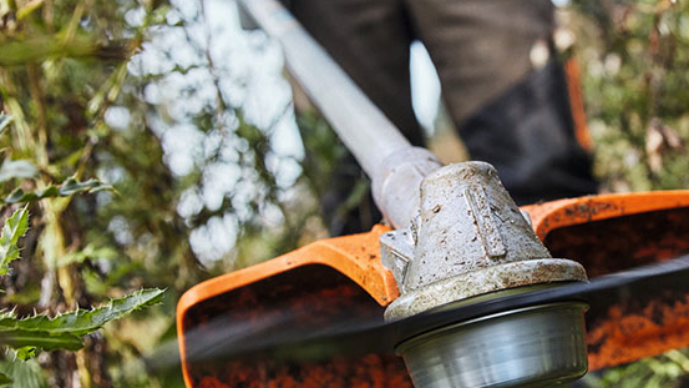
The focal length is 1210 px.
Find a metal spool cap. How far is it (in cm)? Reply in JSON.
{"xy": [498, 354], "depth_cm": 64.1}
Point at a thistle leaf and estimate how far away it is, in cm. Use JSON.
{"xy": [1, 257], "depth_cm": 61.6}
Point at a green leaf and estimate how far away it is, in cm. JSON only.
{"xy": [55, 326], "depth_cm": 58.7}
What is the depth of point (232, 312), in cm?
82.9
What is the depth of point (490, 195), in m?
0.68
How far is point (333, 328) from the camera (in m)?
0.83
